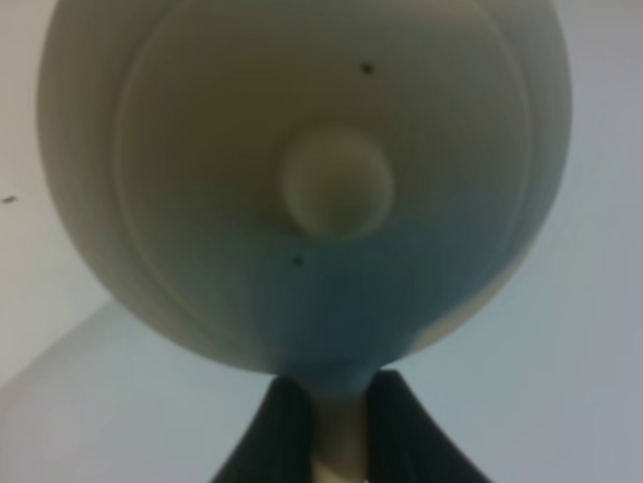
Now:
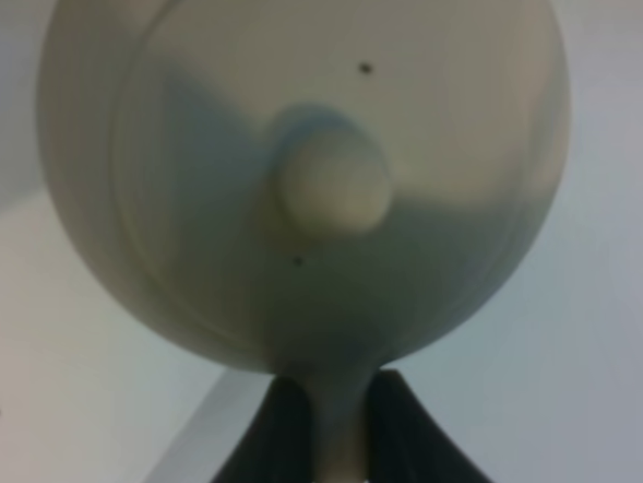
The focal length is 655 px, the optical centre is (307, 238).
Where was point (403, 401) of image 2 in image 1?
on the gripper
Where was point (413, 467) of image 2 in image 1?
on the gripper
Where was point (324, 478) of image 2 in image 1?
moved
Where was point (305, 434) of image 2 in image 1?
on the gripper
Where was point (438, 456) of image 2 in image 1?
on the gripper
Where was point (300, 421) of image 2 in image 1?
on the gripper
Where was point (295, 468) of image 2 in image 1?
on the gripper
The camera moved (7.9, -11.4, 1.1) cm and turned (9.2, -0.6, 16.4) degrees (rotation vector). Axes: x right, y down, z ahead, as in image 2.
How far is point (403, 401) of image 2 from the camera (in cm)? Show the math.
Same point in image 1: it moves with the camera, so can't triangulate
Estimated depth ≈ 10.2 cm
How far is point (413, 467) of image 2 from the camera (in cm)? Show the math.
Same point in image 1: it moves with the camera, so can't triangulate
Estimated depth ≈ 8.3 cm
